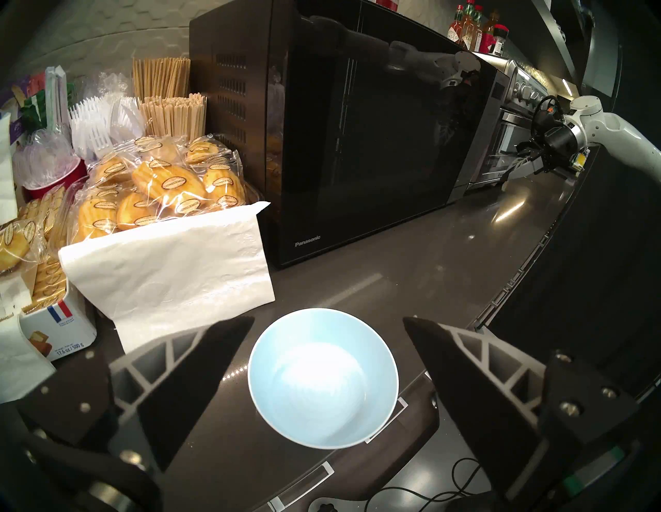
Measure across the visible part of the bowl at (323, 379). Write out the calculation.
Real size ≈ 11.9 cm
Edges: (252, 349), (394, 408)
Size in pixels = √((394 - 252)² + (408 - 349)²) = 154 px
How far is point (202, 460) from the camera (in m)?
0.16
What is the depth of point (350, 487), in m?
0.75
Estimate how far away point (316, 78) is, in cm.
20.9
